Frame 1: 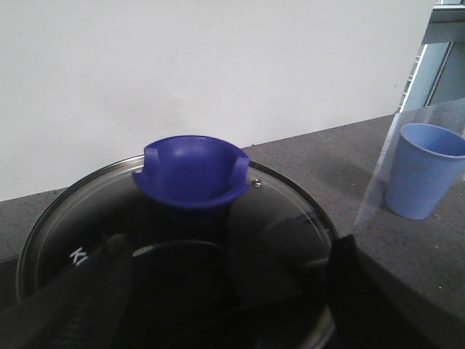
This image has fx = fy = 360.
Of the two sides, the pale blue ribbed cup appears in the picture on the right.
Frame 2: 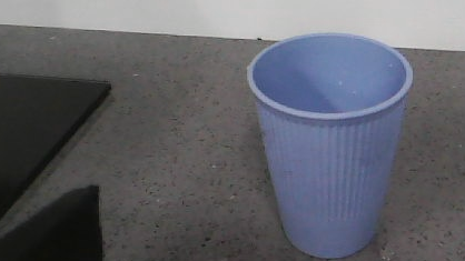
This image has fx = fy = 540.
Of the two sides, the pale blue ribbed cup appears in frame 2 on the right.
